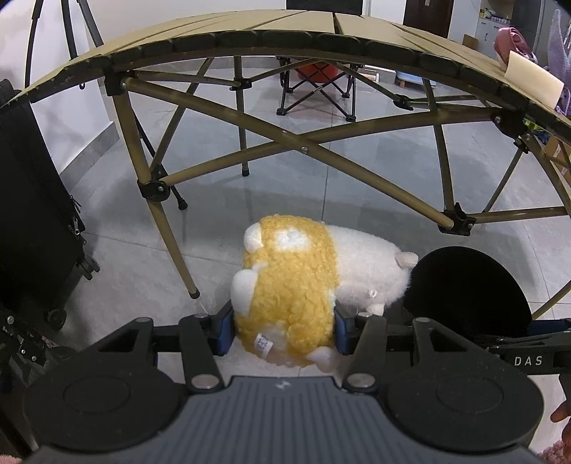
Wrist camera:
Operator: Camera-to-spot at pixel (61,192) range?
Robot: 16.6 inches
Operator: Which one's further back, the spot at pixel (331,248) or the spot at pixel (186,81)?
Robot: the spot at pixel (186,81)
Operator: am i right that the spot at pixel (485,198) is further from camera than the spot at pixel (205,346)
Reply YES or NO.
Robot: YES
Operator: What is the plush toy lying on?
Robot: The grey tiled floor
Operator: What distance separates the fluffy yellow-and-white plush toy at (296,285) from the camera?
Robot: 4.6 inches
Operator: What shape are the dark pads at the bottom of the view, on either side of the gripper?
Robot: Round, like discs
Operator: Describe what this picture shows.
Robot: A black gripper is at a yellow-and-white plush toy on a grey tiled floor, with a slatted folding table standing above and behind it.
